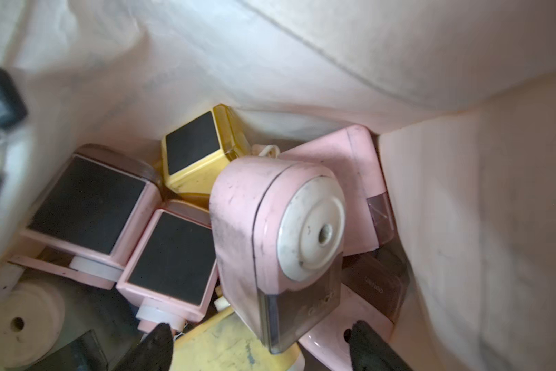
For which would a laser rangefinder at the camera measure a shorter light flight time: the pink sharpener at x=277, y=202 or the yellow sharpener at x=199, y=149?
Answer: The pink sharpener
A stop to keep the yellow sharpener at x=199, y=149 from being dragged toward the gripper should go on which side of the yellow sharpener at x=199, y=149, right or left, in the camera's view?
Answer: Right
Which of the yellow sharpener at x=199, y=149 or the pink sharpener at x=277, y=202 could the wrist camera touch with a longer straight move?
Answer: The yellow sharpener
